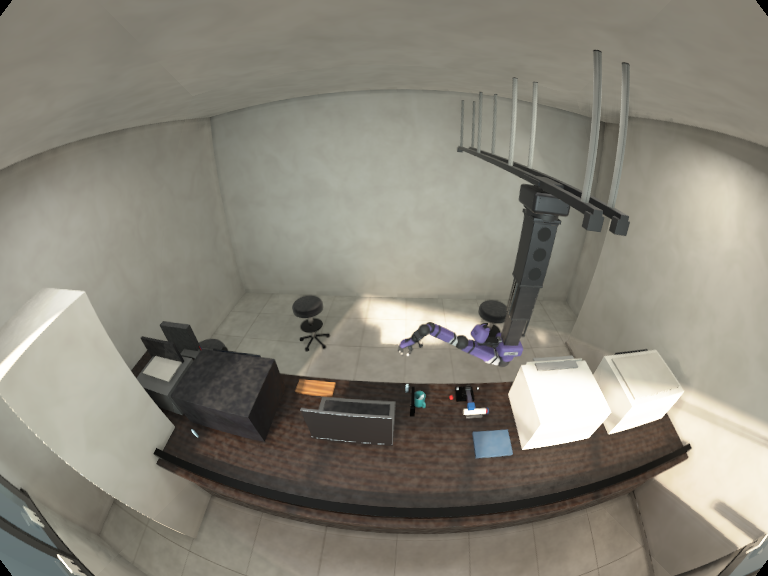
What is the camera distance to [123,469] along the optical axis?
100.3 cm

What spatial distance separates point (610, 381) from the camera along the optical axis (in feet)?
5.24

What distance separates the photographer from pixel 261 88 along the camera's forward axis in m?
2.13

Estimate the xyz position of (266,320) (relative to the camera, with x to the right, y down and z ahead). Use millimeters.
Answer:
(-1864, 515, 4216)

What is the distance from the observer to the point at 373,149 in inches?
137.40

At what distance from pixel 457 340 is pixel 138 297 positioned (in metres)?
3.35

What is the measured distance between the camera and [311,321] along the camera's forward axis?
3612 millimetres

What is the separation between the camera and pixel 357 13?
785 mm

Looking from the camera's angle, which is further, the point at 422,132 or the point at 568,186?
the point at 422,132

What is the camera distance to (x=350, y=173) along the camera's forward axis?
3.69m

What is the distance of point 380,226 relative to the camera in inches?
160.72

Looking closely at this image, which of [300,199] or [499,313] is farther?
[300,199]

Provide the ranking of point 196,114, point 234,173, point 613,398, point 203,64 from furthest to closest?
point 234,173
point 196,114
point 613,398
point 203,64

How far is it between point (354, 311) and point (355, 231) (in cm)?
123.6

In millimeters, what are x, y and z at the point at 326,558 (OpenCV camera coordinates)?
(-464, 2182, 1511)

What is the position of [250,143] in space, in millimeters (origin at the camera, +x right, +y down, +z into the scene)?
(-1964, -2125, 3478)

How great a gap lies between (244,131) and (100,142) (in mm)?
2182

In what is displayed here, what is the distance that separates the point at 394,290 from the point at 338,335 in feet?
4.13

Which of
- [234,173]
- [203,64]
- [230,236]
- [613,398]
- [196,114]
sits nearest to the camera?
[203,64]

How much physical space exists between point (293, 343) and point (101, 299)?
101.86 inches

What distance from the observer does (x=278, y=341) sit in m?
3.81

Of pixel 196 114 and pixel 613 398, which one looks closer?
pixel 613 398

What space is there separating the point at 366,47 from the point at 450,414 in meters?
2.51
